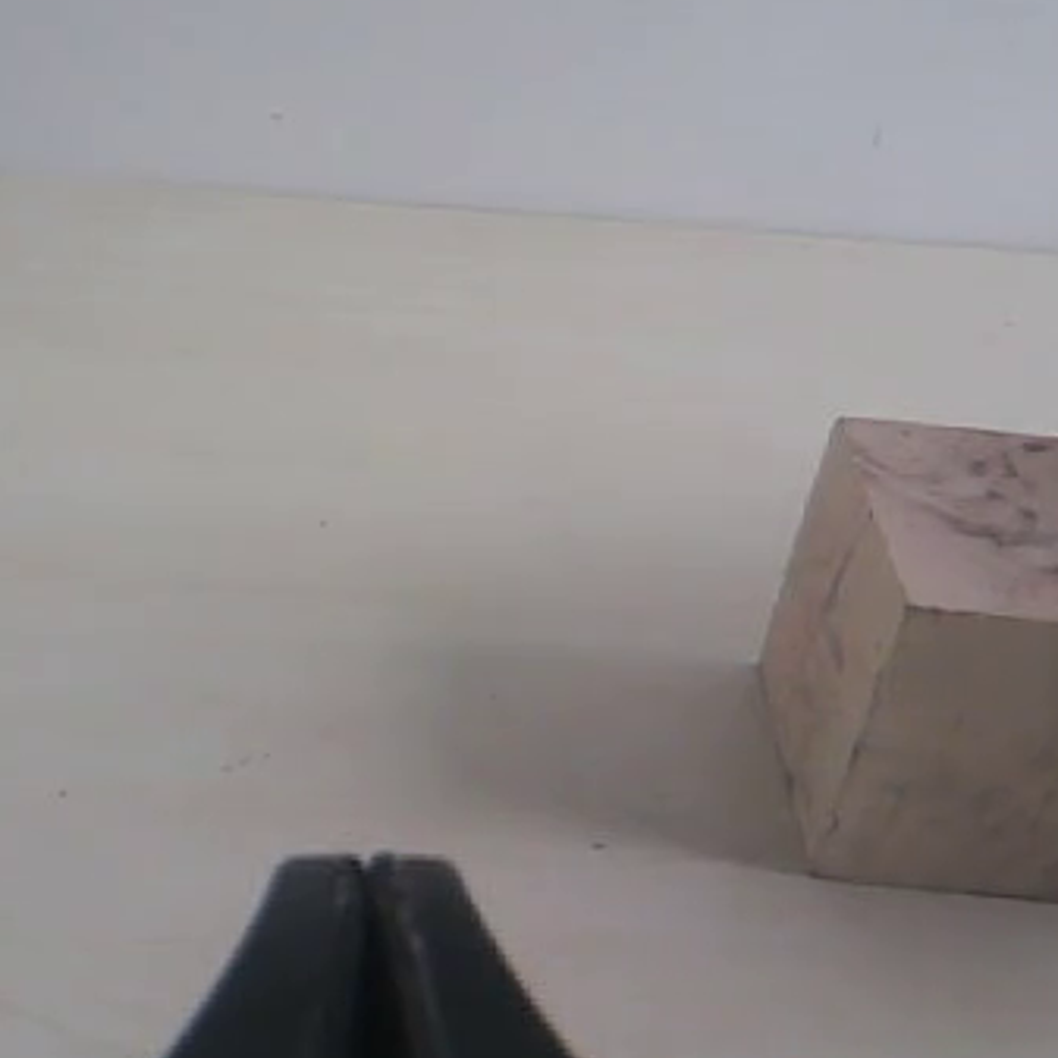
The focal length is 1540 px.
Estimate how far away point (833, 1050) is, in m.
0.314
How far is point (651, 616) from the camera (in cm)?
43.0
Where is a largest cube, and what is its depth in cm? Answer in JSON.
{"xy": [999, 660], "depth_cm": 31.6}
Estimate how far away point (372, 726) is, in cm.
38.8
